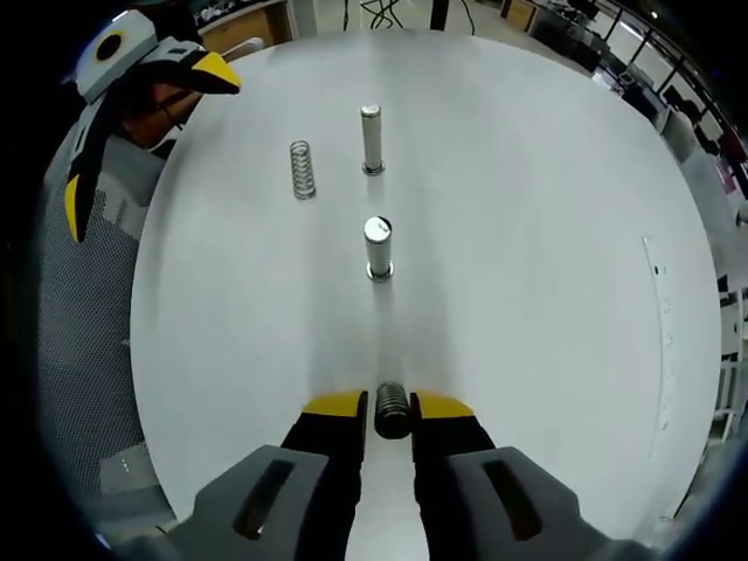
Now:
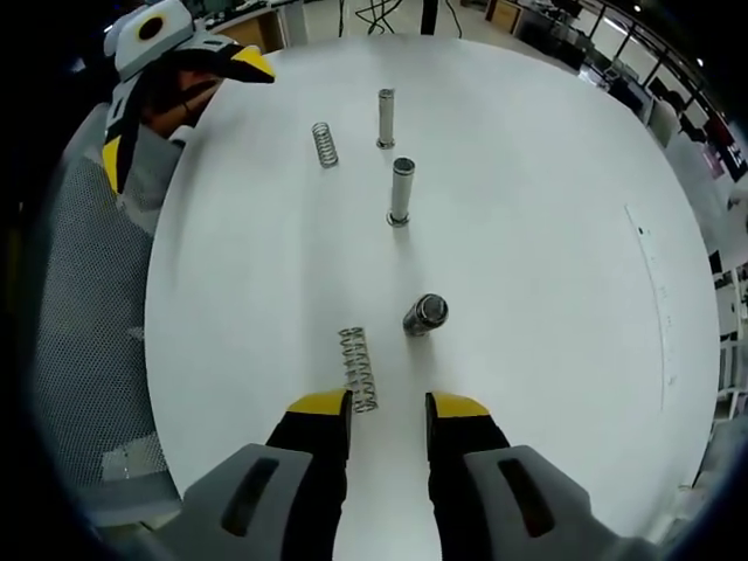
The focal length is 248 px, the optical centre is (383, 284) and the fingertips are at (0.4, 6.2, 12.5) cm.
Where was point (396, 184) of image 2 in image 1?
[372, 249]
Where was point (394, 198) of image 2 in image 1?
[372, 257]
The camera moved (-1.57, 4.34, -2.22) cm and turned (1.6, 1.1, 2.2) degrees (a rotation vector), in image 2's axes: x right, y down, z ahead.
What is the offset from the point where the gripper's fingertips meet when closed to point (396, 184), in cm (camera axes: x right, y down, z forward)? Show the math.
Same point in image 1: (372, 249)
Lens distortion: too large to triangulate
Depth ≈ 13.2 cm
Right of the camera ≈ 0.8 cm
Down from the camera ≈ -5.7 cm
From the fingertips = (right, down, depth) − fingertips = (0.8, -5.7, 13.2) − (0.4, 6.2, 12.5) = (0.4, -11.9, 0.7) cm
If I closed now, would that point be between the fingertips? no
